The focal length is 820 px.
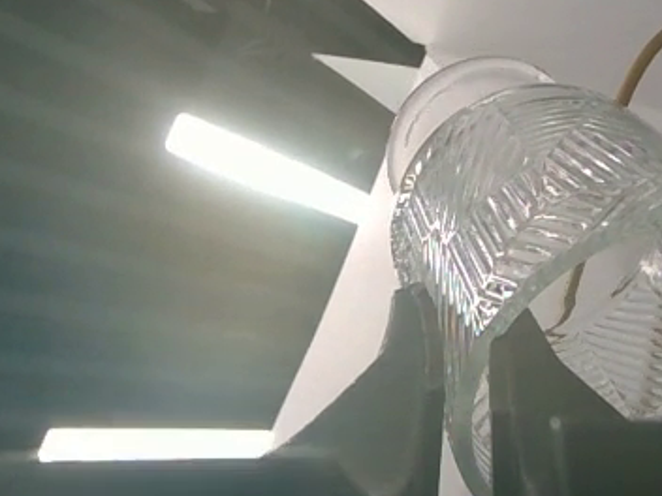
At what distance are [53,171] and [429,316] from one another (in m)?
2.23

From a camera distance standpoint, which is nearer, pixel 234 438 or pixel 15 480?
pixel 15 480

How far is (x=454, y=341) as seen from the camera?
0.12m

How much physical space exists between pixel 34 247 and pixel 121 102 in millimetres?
433

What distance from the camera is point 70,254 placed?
2.35 meters

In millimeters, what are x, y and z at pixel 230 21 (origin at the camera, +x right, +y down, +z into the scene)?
(-281, -662, 2442)

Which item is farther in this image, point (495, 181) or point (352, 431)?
point (495, 181)

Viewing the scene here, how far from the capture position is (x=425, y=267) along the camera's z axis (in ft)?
0.48

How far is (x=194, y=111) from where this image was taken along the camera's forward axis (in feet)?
8.09

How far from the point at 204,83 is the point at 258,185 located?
34.5 centimetres

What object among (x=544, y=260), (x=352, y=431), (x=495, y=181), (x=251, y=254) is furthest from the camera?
(x=251, y=254)

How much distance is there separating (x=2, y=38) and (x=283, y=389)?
158.4 cm

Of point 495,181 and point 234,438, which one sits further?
point 234,438

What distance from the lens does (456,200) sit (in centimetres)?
14.8

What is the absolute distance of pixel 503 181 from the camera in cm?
14.2

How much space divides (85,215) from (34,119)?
0.30 m

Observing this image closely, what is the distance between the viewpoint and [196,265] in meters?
2.65

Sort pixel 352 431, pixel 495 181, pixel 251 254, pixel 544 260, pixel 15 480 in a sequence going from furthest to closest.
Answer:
pixel 251 254, pixel 495 181, pixel 544 260, pixel 352 431, pixel 15 480

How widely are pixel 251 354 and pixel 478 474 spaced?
2853 mm

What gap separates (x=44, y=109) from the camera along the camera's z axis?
85.32 inches

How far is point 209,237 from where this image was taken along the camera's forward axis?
2652 millimetres

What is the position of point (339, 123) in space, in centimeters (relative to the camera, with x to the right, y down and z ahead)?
(4.0, -43.8, 288.0)

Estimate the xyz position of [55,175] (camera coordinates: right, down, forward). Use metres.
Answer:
(-0.686, -0.189, 2.247)
